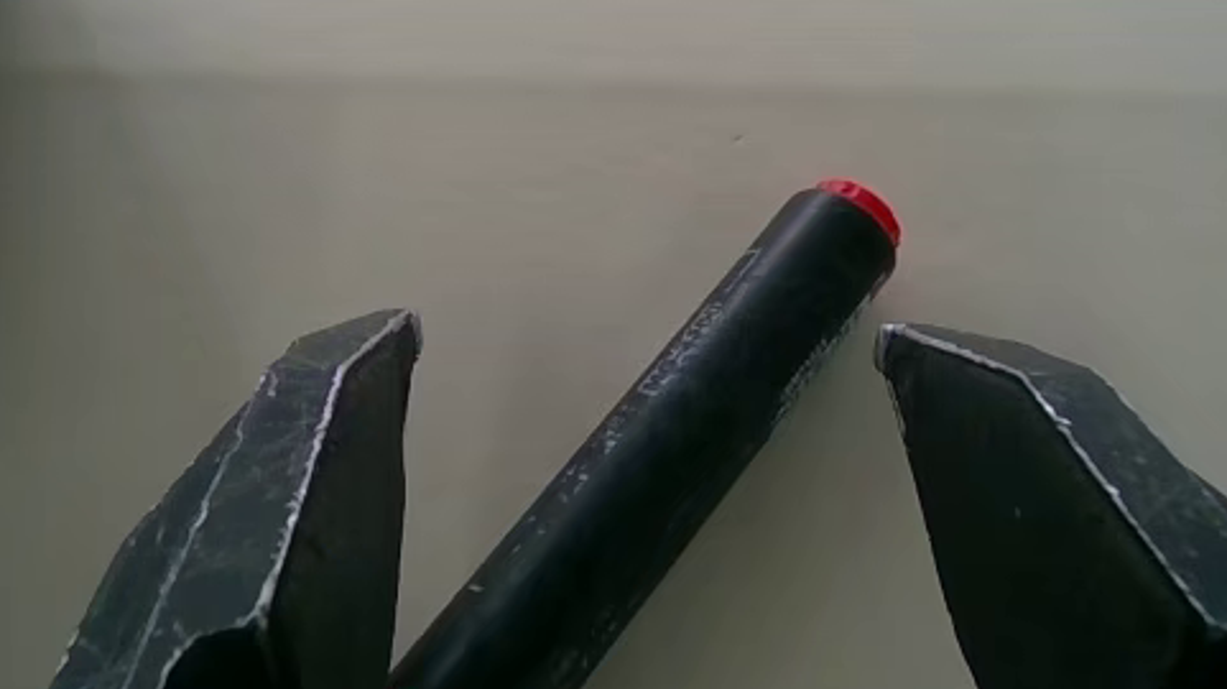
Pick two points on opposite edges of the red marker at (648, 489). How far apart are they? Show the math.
True span ≈ 1.8 cm
Endpoints: (590, 440), (698, 530)
Span in pixels = √((698 − 590)² + (530 − 440)²) = 141 px
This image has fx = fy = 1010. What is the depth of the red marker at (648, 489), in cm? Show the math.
Distance from the camera = focal length × true span ÷ span in pixels = 1010 × 1.8 ÷ 141 = 12.9 cm
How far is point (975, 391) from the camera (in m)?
0.084
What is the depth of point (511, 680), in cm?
11.6
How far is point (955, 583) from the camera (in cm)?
8.5
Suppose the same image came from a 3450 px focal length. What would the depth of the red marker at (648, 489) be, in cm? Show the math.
Distance from the camera = focal length × true span ÷ span in pixels = 3450 × 1.8 ÷ 141 = 44.0 cm
